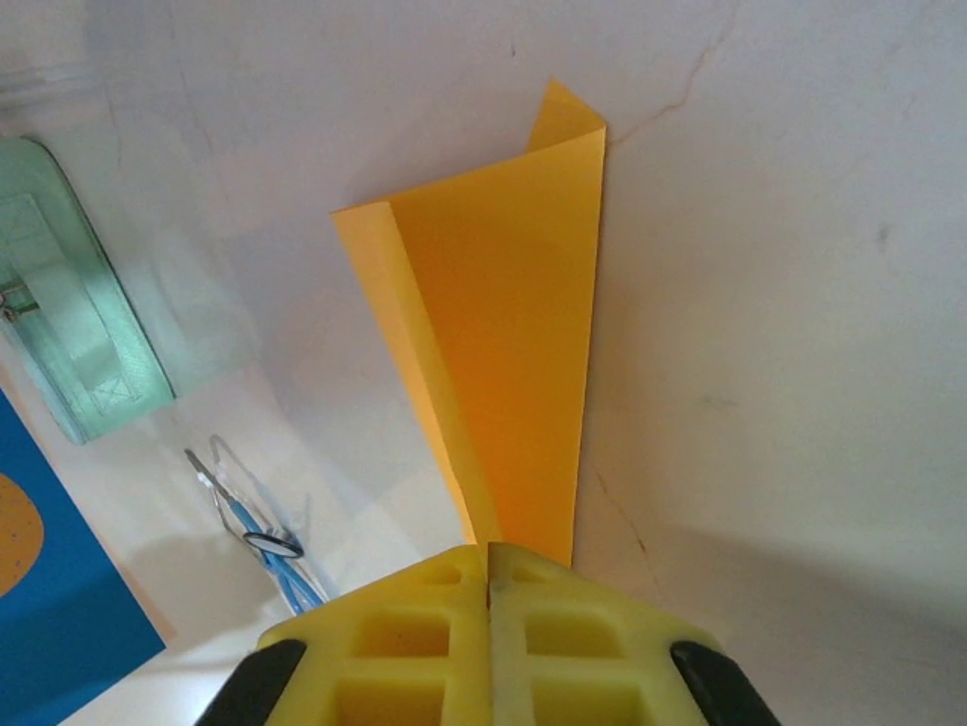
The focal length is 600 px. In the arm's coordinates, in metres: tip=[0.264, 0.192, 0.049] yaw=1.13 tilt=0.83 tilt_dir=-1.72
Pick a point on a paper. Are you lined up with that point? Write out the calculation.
Paper: pixel (475, 263)
Spot straight below the gripper: (634, 451)
Offset right in the image ≈ -0.033 m
Offset up in the image ≈ 0.032 m
Image right, in the arm's axes = (cos(yaw), sin(yaw)) = (cos(1.13), sin(1.13)) = (0.427, 0.904)
Image up, in the arm's axes = (-sin(yaw), cos(yaw)) = (-0.904, 0.427)
Move = offset right * image right + offset up * image up = -0.033 * (0.427, 0.904) + 0.032 * (-0.904, 0.427) = (-0.043, -0.016) m
Target = tip + move = (0.264, 0.192) + (-0.043, -0.016) = (0.221, 0.176) m
Distance to move = sqrt((-0.043)^2 + (-0.016)^2) = 0.046 m
Lined up (within 0.02 m)? 0.046 >= 0.02, so no
